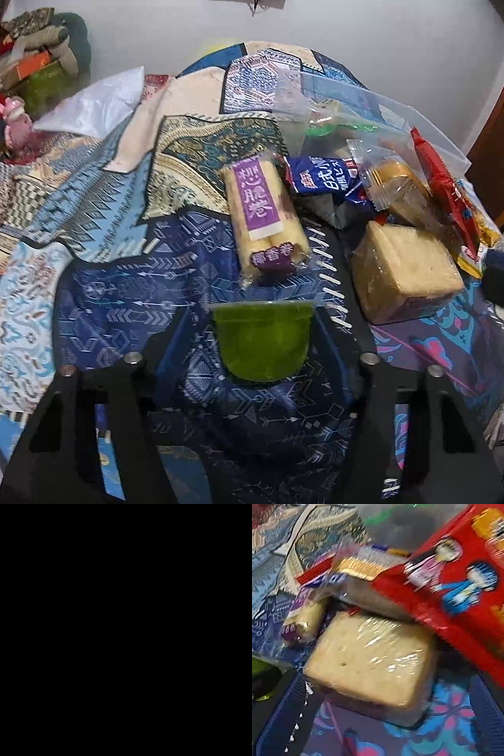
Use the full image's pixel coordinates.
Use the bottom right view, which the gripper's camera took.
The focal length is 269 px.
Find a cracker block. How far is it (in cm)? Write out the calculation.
Location: (372, 662)
Edge pixels: (316, 643), (433, 683)
Size in pixels = √((433 - 316)² + (683 - 643)²) = 124 px
True size ≈ 7.9 cm
Distance from the camera = focal length · true size / size in pixels = 269 · 7.9 / 124 = 17.1 cm
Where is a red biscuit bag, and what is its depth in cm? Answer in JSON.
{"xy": [485, 578], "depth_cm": 13.7}
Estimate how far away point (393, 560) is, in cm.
15.7
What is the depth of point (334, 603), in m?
0.243
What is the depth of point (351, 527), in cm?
34.0
